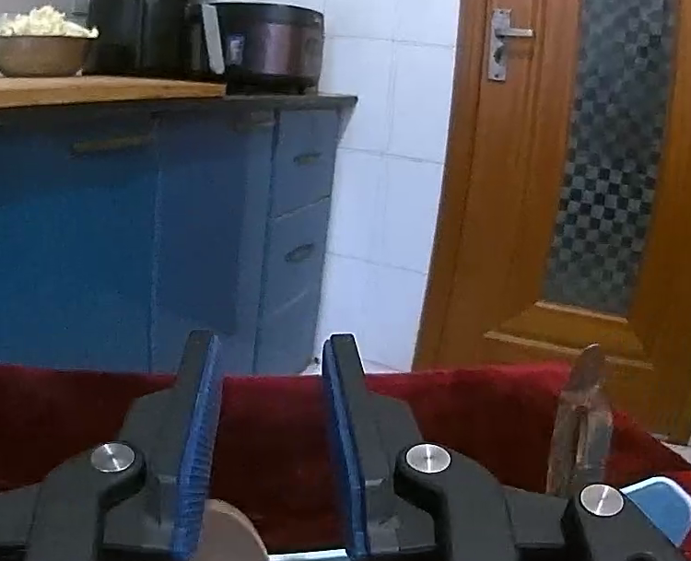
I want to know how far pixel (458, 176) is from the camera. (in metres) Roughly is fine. about 1.41m
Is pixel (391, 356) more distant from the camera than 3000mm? nope
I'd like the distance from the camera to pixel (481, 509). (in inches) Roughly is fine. about 3in
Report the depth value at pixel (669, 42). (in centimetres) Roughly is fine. about 114cm
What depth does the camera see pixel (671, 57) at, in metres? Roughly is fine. about 1.15m
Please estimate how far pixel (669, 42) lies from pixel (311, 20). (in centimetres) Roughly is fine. about 89cm
